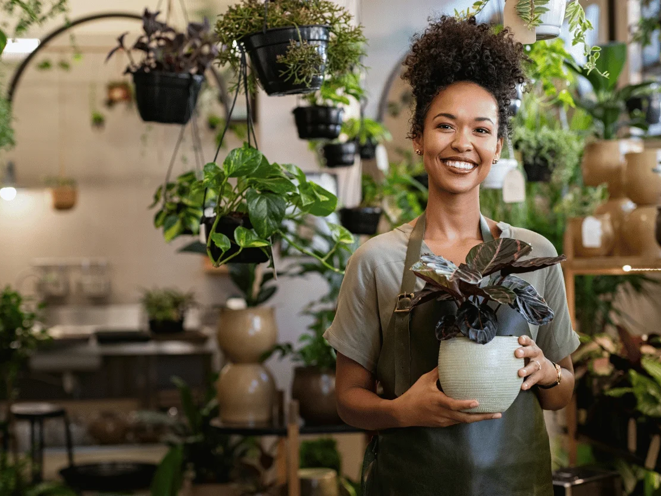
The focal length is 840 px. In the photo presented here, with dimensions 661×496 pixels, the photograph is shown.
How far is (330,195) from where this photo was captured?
205 centimetres

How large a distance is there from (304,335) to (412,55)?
1.95 metres

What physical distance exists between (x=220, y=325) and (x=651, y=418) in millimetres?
1586

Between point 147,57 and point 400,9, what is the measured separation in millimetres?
1243

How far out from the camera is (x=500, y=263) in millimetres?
1282

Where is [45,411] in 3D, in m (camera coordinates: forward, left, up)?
(4.97, 1.68, -0.96)

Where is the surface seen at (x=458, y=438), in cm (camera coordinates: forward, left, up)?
(139, -21, -31)

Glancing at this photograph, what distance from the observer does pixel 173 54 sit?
8.51 feet

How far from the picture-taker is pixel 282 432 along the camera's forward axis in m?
3.13

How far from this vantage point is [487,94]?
1.43 meters

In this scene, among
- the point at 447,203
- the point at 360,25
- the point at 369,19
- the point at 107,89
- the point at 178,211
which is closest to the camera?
the point at 447,203

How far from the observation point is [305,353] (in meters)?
3.33

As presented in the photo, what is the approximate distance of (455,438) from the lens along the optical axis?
1387 mm

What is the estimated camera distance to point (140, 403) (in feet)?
23.6

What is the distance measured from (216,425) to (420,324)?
1.94 metres

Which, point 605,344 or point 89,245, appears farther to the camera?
point 89,245

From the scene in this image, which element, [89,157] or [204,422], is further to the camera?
[89,157]

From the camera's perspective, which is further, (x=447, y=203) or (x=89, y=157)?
(x=89, y=157)

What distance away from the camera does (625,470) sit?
3.24 m

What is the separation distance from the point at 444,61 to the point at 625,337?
1.68 metres

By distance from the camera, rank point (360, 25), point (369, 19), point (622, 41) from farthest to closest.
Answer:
point (622, 41), point (369, 19), point (360, 25)

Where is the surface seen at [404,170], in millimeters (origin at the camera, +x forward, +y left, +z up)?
(3943, -346, 361)

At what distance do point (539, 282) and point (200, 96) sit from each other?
6.06 m
